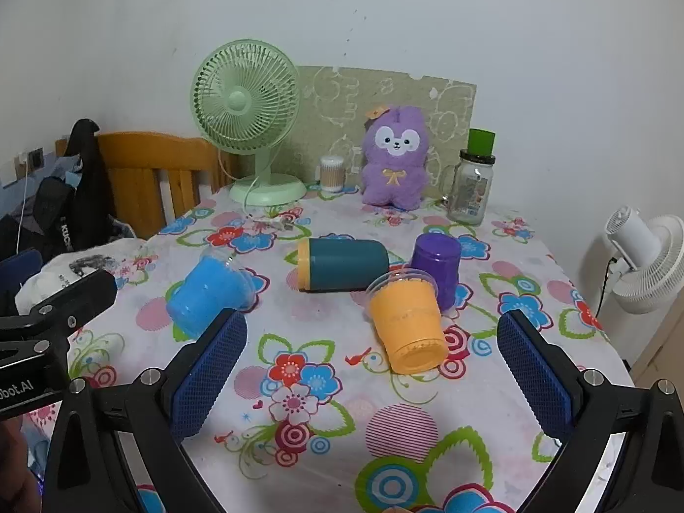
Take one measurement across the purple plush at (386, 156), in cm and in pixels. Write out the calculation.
Real span ≈ 12.4 cm
Edge pixels: (365, 156), (425, 158)
Span in pixels = √((425 − 365)² + (158 − 156)²) = 60 px
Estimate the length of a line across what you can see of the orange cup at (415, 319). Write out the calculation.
Real span ≈ 5.9 cm
Edge pixels: (375, 327), (440, 315)
Span in pixels = √((440 − 375)² + (327 − 315)²) = 66 px
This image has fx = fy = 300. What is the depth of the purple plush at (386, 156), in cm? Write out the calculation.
Distance = focal length × real span / span in pixels = 300 × 12.4 / 60 = 62.0 cm
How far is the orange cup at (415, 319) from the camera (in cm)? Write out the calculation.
Distance = focal length × real span / span in pixels = 300 × 5.9 / 66 = 26.8 cm
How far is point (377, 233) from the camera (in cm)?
51.3
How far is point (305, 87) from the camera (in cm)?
63.5
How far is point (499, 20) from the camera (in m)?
0.526
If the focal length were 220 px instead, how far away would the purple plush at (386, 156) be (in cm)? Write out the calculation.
Distance = focal length × real span / span in pixels = 220 × 12.4 / 60 = 45.5 cm
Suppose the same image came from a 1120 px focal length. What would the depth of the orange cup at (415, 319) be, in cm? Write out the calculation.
Distance = focal length × real span / span in pixels = 1120 × 5.9 / 66 = 100.1 cm
